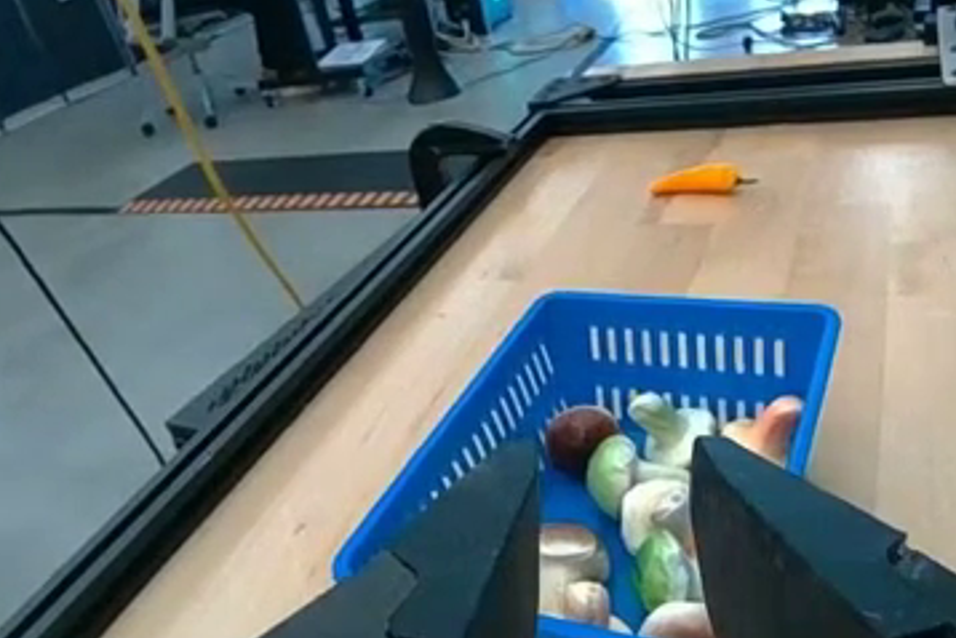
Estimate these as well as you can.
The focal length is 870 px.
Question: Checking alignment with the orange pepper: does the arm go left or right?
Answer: Right.

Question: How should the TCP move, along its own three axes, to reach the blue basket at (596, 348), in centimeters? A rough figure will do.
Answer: 1 centimeter to the right, 6 centimeters down, 22 centimeters forward.

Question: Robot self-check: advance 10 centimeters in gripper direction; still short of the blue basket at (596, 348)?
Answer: Yes.

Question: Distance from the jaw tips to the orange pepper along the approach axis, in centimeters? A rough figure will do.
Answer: Around 43 centimeters.

